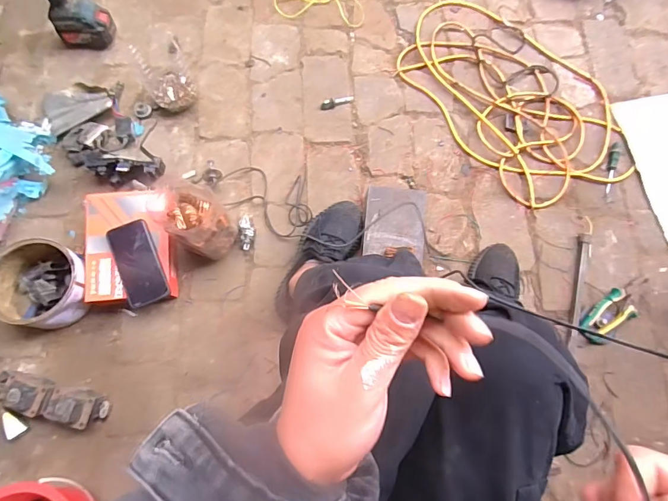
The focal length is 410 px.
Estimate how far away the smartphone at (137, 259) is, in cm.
77.6
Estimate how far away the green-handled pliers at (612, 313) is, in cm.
81.7
